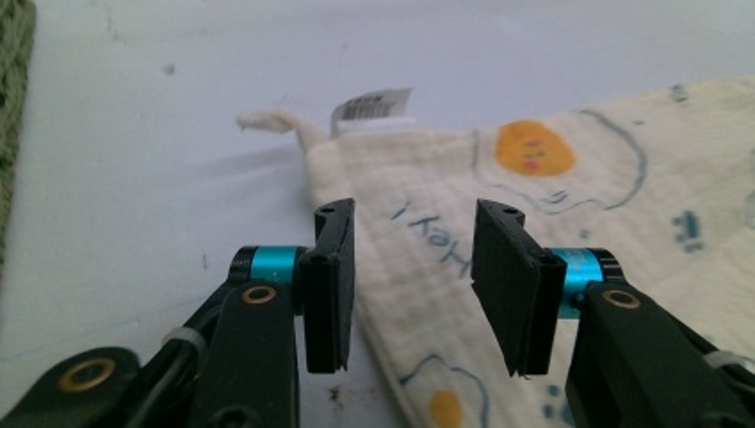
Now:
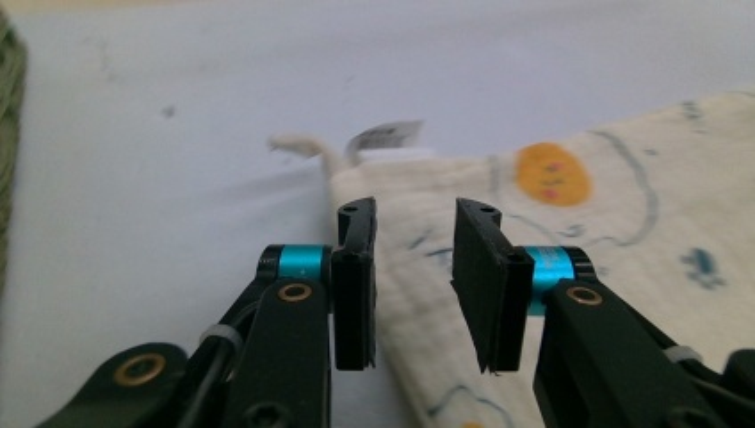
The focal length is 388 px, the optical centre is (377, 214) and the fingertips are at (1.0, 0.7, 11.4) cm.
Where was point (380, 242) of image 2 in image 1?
[360, 214]
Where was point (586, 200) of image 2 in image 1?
[570, 169]
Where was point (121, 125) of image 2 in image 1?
[124, 80]
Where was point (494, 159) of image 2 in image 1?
[477, 134]
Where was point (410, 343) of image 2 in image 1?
[385, 313]
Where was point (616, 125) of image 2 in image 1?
[602, 105]
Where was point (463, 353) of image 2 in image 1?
[437, 325]
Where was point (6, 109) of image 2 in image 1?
[13, 58]
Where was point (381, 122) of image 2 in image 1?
[369, 89]
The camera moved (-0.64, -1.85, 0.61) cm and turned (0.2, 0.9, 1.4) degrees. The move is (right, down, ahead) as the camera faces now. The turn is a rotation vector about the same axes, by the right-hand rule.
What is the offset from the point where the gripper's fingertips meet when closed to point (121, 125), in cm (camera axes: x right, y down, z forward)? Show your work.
Match in image 1: (124, 80)
Lens distortion: small
Corrected for the turn = (124, 80) rotated by (-0.2, -0.9, -1.4) degrees = (112, 86)
Disparity in y = 86 - 125 = -39 px
Pixels from centre = 86 - 214 = -128 px
Depth = (focal length * move down - pixels from centre * move ahead) / disparity = (388 * (-1.85) - (-128) * 0.61) / (-39) = (-717.8 - (-78.08)) / (-39) = -639.72 / (-39) = 16.4 cm
Right of the camera = (x - centre x) * depth / focal length = (121 - 377) * 16.4 / 388 = -10.8 cm
Down from the camera = (y - centre y) * depth / focal length = (125 - 214) * 16.4 / 388 = -3.8 cm
From the fingertips = (right, down, depth) - fingertips = (-10.8, -3.8, 16.4) - (1.0, 0.7, 11.4) = (-11.8, -4.5, 5.0) cm
Is that point where the fingertips would close? no
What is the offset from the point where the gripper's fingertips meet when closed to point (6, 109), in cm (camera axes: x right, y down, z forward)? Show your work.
Match in image 1: (13, 58)
Lens distortion: small
Corrected for the turn = (13, 58) rotated by (-0.2, -0.9, -1.4) degrees = (-2, 66)
Disparity in y = 66 - 109 = -43 px
Pixels from centre = 66 - 214 = -148 px
Depth = (focal length * move down - pixels from centre * move ahead) / disparity = (388 * (-1.85) - (-148) * 0.61) / (-43) = (-717.8 - (-90.28)) / (-43) = -627.52 / (-43) = 14.6 cm
Right of the camera = (x - centre x) * depth / focal length = (6 - 377) * 14.6 / 388 = -14.0 cm
Down from the camera = (y - centre y) * depth / focal length = (109 - 214) * 14.6 / 388 = -4.0 cm
From the fingertips = (right, down, depth) - fingertips = (-14.0, -4.0, 14.6) - (1.0, 0.7, 11.4) = (-15.0, -4.7, 3.2) cm
Is that point where the fingertips would close? no
